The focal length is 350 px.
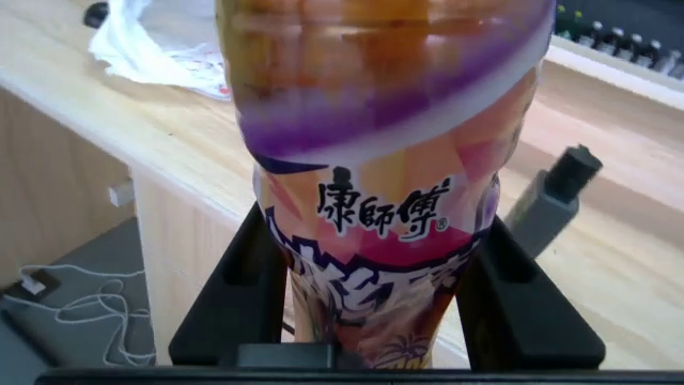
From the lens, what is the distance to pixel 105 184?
1.31 m

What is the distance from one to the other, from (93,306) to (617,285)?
4.858 ft

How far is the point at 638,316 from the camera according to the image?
0.40 m

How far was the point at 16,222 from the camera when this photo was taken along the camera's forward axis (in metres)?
1.10

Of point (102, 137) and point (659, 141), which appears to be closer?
point (102, 137)

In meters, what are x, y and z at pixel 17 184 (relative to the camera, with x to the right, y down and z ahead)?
(-0.969, -0.017, 1.049)

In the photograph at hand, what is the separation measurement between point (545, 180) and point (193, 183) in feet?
1.15

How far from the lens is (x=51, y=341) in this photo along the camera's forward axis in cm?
112.3

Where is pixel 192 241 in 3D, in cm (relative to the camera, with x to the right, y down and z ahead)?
(-15.3, 5.3, 36.4)

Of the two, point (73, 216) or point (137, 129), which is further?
point (73, 216)

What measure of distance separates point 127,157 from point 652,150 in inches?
29.40

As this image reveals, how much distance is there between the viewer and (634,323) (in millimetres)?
392

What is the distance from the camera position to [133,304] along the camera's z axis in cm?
126.0

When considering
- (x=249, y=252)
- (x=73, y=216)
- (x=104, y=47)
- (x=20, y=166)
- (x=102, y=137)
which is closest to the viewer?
(x=249, y=252)

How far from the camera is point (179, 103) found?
487mm

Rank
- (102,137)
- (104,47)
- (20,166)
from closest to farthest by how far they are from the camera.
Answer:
(102,137), (104,47), (20,166)

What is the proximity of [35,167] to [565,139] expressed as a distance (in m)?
1.40

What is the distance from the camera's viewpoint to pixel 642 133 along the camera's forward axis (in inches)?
21.45

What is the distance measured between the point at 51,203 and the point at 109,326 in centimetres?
45.6

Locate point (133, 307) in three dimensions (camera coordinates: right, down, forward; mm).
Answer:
(-742, 420, 1250)

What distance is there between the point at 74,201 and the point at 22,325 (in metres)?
0.42

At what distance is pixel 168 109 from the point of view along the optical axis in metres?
0.47

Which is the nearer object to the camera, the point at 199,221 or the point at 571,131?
the point at 199,221
